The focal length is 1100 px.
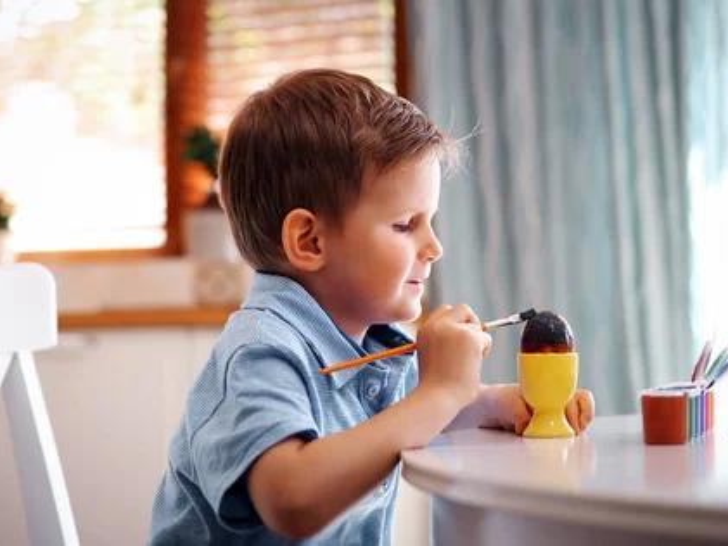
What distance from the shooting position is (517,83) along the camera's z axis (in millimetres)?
2495

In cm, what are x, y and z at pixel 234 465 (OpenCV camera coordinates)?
(-10, 14, 81)

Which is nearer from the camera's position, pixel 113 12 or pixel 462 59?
pixel 462 59

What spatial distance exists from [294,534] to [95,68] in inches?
97.7

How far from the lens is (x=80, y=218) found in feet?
10.2

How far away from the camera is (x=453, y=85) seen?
2.54m

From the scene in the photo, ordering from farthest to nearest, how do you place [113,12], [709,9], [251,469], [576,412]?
1. [113,12]
2. [709,9]
3. [576,412]
4. [251,469]

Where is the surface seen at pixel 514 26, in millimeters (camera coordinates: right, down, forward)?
(340, -558, 2495)

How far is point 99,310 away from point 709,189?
1.58 meters

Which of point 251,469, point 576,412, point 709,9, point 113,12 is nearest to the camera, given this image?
point 251,469

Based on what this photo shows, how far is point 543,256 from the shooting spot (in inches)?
98.0

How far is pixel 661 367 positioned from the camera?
7.86 feet

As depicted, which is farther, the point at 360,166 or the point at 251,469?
the point at 360,166

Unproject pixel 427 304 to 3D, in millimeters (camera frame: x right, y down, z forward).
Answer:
(151, 76, 2604)

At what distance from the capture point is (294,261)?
1.06 metres

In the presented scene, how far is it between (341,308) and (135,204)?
208 centimetres

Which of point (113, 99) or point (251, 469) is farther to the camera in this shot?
point (113, 99)

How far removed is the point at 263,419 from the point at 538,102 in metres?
1.82

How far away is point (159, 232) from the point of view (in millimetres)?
3050

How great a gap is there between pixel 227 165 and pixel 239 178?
0.10 feet

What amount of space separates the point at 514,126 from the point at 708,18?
47cm

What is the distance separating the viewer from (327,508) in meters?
0.79

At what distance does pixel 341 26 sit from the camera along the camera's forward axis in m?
2.84
